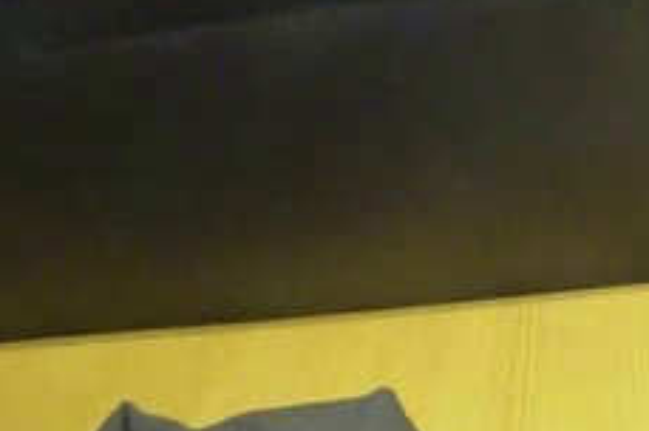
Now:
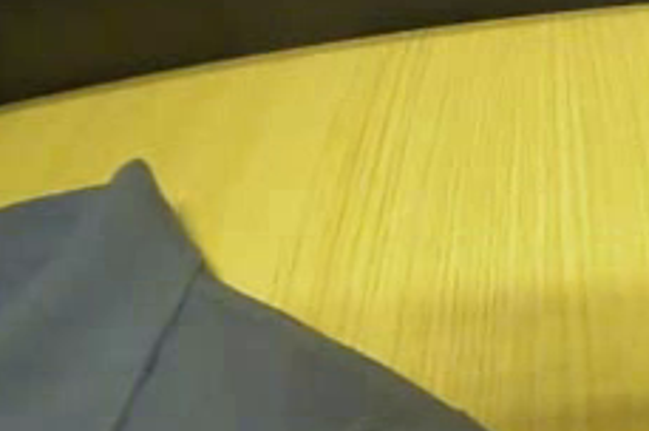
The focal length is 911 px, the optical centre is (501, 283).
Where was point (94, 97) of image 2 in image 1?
[307, 327]
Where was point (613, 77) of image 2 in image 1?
out of view
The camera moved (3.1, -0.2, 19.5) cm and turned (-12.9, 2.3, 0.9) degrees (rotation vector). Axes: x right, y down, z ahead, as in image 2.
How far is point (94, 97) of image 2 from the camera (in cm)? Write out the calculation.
Match in image 1: (307, 327)
Lens distortion: too large to triangulate
Estimated depth ≈ 36.6 cm
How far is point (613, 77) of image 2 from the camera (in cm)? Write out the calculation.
Match in image 1: out of view, so can't triangulate
Estimated depth ≈ 30.3 cm
